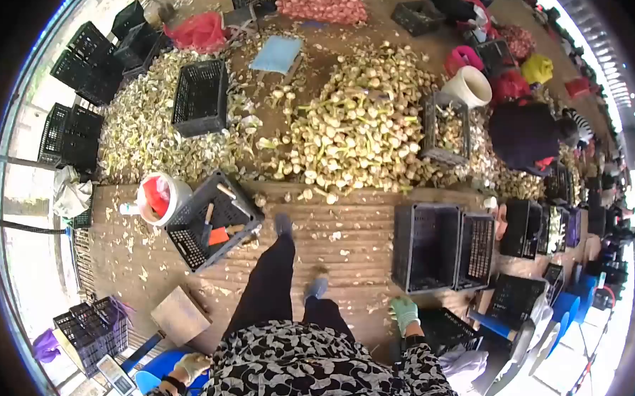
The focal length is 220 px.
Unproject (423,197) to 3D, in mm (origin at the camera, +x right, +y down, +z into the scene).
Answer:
(610, -9, 1166)

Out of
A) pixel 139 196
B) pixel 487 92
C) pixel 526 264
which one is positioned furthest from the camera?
pixel 526 264

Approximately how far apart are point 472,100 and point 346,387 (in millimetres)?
1693

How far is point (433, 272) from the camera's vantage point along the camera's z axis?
1.139m

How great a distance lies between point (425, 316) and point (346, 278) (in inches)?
23.29

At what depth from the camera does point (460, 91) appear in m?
1.192

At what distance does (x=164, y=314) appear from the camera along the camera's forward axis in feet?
3.262

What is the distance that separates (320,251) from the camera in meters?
1.151

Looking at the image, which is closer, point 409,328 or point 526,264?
point 409,328

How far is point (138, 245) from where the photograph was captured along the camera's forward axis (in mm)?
1105

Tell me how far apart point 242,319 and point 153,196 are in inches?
35.42

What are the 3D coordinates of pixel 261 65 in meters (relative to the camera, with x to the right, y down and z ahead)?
(-0.342, -0.807, 1.120)

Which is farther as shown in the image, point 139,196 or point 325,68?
point 325,68

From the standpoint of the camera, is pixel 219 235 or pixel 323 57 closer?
pixel 219 235

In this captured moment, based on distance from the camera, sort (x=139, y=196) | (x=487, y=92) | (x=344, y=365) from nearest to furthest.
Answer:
1. (x=344, y=365)
2. (x=139, y=196)
3. (x=487, y=92)

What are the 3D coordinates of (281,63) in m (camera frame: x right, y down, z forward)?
(-0.218, -0.810, 1.119)

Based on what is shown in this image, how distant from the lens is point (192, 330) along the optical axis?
1.018 metres

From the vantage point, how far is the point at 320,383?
0.176 meters

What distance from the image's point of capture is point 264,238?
1.150 m

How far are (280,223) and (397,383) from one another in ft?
3.063

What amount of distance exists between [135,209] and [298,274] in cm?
100.5

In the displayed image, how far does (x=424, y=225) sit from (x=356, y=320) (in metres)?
0.691

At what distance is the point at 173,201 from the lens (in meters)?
0.910
